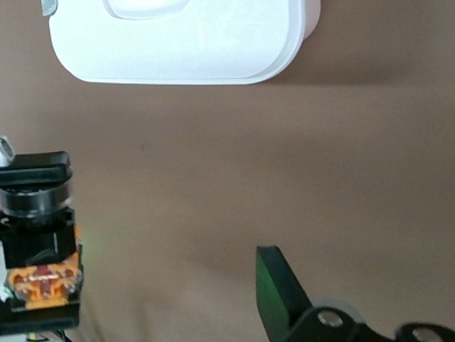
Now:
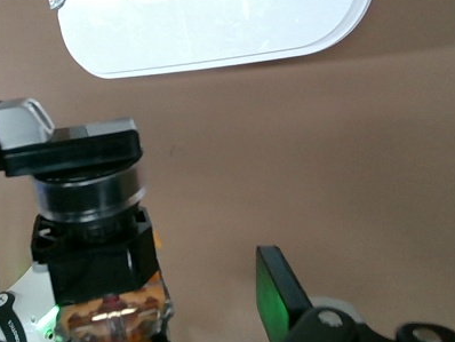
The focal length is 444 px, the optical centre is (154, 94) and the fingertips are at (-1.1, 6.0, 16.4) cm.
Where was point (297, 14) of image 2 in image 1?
[241, 51]
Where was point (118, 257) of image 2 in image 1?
[48, 241]
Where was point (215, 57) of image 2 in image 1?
[175, 76]
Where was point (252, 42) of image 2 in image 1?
[205, 69]
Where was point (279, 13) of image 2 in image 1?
[227, 48]
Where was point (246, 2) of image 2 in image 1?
[202, 35]
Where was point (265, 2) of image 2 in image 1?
[217, 38]
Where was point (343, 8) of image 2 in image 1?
[275, 52]
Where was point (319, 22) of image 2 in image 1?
[257, 60]
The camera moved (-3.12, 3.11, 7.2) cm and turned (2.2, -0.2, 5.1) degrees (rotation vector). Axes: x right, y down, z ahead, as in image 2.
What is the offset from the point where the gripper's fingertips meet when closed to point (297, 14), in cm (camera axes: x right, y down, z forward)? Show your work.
Match in image 1: (241, 51)
Lens distortion: small
With the camera's turn undone = (241, 51) rotated by (-2.2, 0.2, -5.1) degrees = (239, 61)
Shift in x = 239 - 297 = -58 px
Pixels from centre = 239 - 154 = 85 px
Depth = (focal length * move right - pixels from centre * move ahead) / shift = (444 * (-3.12) - 85 * 7.2) / (-58) = (-1385.28 - 612) / (-58) = -1997.28 / (-58) = 34.4 cm
Right of the camera = (x - centre x) * depth / focal length = (297 - 154) * 34.4 / 444 = 11.1 cm
Down from the camera = (y - centre y) * depth / focal length = (14 - 94) * 34.4 / 444 = -6.2 cm
From the fingertips = (right, down, depth) - fingertips = (11.1, -6.2, 34.4) - (-1.1, 6.0, 16.4) = (12.2, -12.2, 18.0) cm
Would the fingertips close on that exact spot? no
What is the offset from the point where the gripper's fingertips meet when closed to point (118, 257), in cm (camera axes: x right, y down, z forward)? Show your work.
Match in image 1: (48, 241)
Lens distortion: small
With the camera's turn undone = (48, 241) rotated by (-2.2, 0.2, -5.1) degrees = (63, 269)
Shift in x = 63 - 118 = -55 px
Pixels from centre = 63 - 154 = -91 px
Depth = (focal length * move right - pixels from centre * move ahead) / shift = (444 * (-3.12) - (-91) * 7.2) / (-55) = (-1385.28 - (-655.2)) / (-55) = -730.08 / (-55) = 13.3 cm
Right of the camera = (x - centre x) * depth / focal length = (118 - 154) * 13.3 / 444 = -1.1 cm
Down from the camera = (y - centre y) * depth / focal length = (257 - 94) * 13.3 / 444 = 4.9 cm
From the fingertips = (right, down, depth) - fingertips = (-1.1, 4.9, 13.3) - (-1.1, 6.0, 16.4) = (0.0, -1.1, -3.1) cm
Would the fingertips close on that exact spot? maybe
